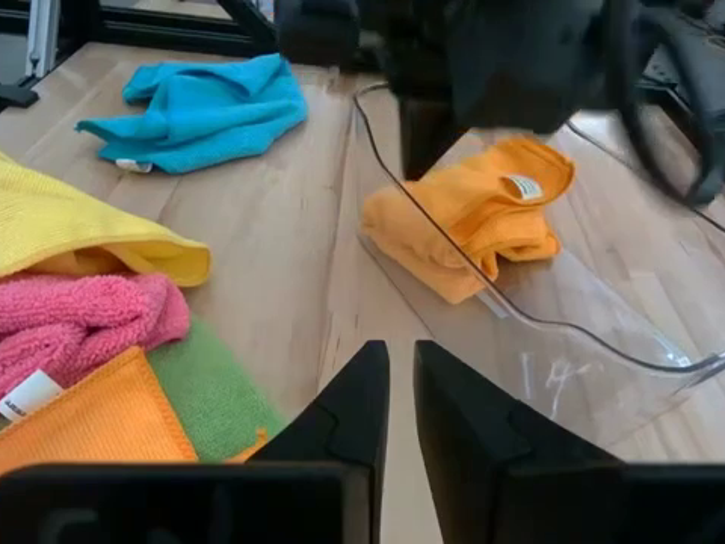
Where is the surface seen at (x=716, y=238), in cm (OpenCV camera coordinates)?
(30.9, -3.0, 42.6)

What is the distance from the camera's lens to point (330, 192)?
42.1cm

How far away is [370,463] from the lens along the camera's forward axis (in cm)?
6.1

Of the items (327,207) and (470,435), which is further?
(327,207)

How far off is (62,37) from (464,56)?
1.859ft

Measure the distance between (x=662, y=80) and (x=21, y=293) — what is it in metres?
0.717

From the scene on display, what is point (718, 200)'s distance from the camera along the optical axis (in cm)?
47.1

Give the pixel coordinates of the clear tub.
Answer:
(666, 355)

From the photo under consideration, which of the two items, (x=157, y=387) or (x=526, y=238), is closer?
(x=157, y=387)

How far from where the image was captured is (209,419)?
0.236 metres

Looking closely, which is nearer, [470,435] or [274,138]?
[470,435]

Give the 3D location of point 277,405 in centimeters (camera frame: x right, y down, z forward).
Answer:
(-4.7, 7.4, 27.2)

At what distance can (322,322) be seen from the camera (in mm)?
318

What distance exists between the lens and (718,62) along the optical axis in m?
3.263

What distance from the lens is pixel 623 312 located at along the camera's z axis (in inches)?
13.82

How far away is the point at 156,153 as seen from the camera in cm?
41.5

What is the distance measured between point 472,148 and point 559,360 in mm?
258

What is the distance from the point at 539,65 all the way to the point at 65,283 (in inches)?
8.77
